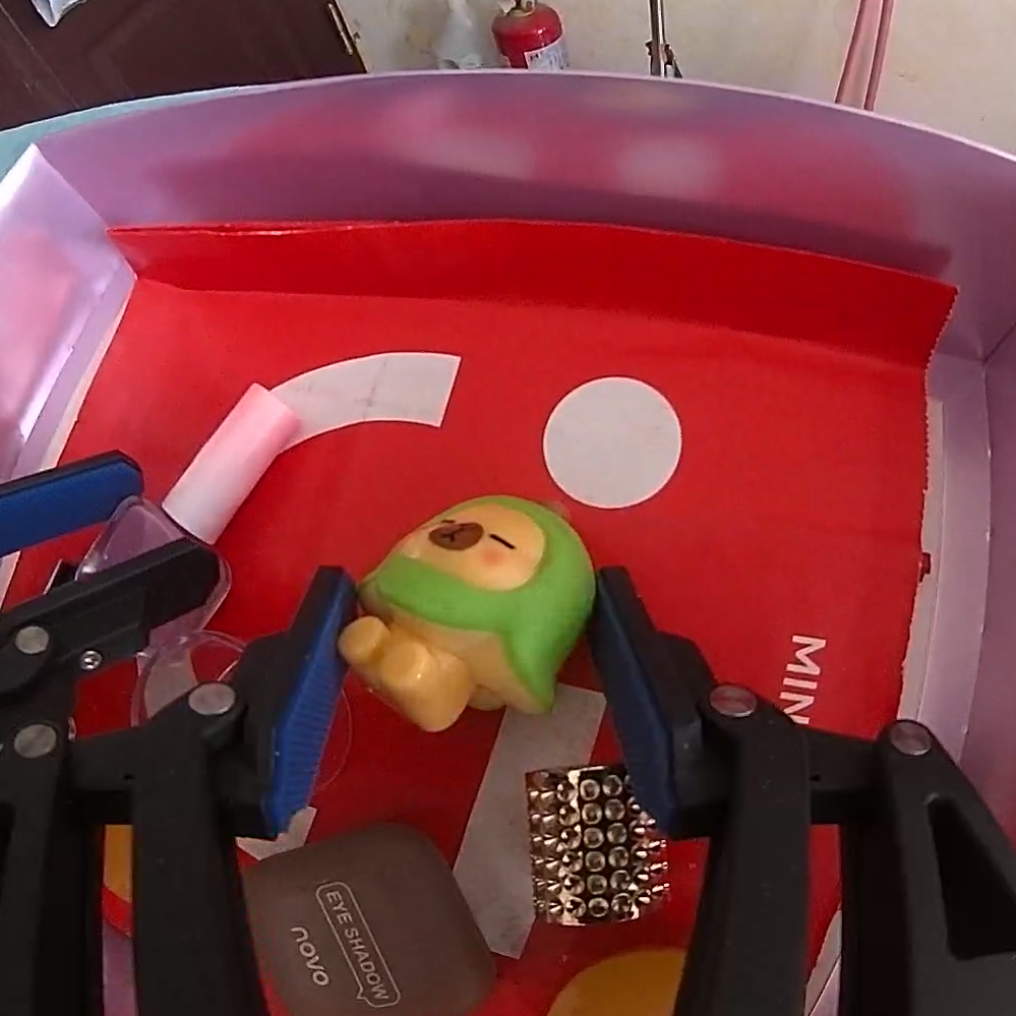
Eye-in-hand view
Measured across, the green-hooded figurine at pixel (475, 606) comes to 3.7 centimetres.
